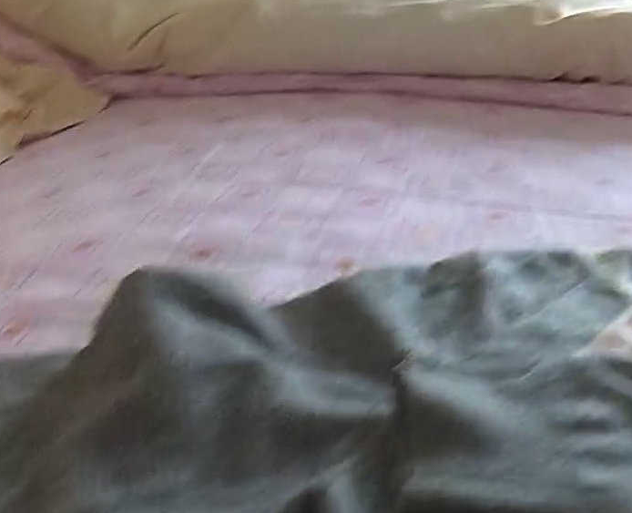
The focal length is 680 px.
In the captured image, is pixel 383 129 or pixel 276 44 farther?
pixel 276 44

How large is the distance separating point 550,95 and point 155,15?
0.41 m

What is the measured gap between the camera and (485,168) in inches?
18.51

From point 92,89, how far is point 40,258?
0.36 metres

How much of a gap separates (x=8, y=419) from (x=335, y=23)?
1.640ft

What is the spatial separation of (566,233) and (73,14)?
567mm

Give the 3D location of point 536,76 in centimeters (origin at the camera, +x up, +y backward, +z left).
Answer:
(18.1, -62.3, -20.6)

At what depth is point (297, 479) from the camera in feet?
0.70

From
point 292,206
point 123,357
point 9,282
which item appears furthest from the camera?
point 292,206

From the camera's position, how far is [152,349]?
243mm

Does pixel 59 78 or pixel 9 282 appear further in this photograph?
pixel 59 78

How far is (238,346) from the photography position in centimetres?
25.5

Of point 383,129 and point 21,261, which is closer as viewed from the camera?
point 21,261

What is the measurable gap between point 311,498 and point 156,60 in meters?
0.57

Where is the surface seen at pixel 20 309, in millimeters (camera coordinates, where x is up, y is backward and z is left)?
(-21, -334, 157)

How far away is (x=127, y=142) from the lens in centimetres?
56.6

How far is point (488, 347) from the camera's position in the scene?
26.9 centimetres

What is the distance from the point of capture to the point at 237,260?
354 millimetres

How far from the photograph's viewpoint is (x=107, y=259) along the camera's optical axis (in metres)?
0.37

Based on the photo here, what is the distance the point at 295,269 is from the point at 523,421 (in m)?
0.15

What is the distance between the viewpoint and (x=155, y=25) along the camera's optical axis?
67.3 cm

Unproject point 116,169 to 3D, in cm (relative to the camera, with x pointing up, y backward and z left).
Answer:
(7.0, -50.7, 15.5)

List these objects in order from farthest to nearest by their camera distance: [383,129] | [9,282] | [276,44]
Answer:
[276,44]
[383,129]
[9,282]
